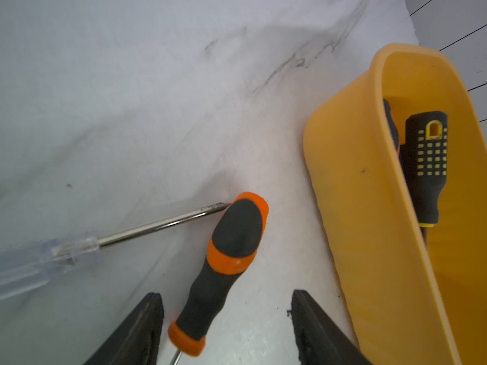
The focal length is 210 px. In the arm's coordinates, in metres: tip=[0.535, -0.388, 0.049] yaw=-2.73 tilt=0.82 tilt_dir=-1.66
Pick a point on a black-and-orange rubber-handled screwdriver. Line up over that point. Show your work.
Black-and-orange rubber-handled screwdriver: at (223, 262)
Going straight down, the gripper lands at: (218, 298)
Error right in the picture: about 0.001 m
Error up in the picture: about 0.015 m
Picture right, in the arm's axes = (cos(yaw), sin(yaw)) = (cos(-2.73), sin(-2.73)) = (-0.916, -0.400)
Picture up, in the arm's axes = (-sin(yaw), cos(yaw)) = (0.400, -0.916)
Move = error right * picture right + error up * picture up = 0.001 * (-0.916, -0.400) + 0.015 * (0.400, -0.916) = (0.005, -0.014) m
Goal = tip + move = (0.535, -0.388) + (0.005, -0.014) = (0.540, -0.402) m
Length of the move = sqrt(0.005^2 + (-0.014)^2) = 0.015 m
Lined up to begin with (within 0.02 m)? 0.015 < 0.02, so yes
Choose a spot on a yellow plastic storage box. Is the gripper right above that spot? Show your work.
Yellow plastic storage box: at (346, 189)
Going straight down, the gripper lands at: (218, 298)
Error right in the picture: about 0.083 m
Error up in the picture: about 0.052 m
Picture right, in the arm's axes = (cos(yaw), sin(yaw)) = (cos(-2.73), sin(-2.73)) = (-0.916, -0.400)
Picture up, in the arm's axes = (-sin(yaw), cos(yaw)) = (0.400, -0.916)
Move = error right * picture right + error up * picture up = 0.083 * (-0.916, -0.400) + 0.052 * (0.400, -0.916) = (-0.055, -0.081) m
Goal = tip + move = (0.535, -0.388) + (-0.055, -0.081) = (0.480, -0.469) m
Length of the move = sqrt((-0.055)^2 + (-0.081)^2) = 0.098 m
Lined up (within 0.02 m)? 0.098 >= 0.02, so no
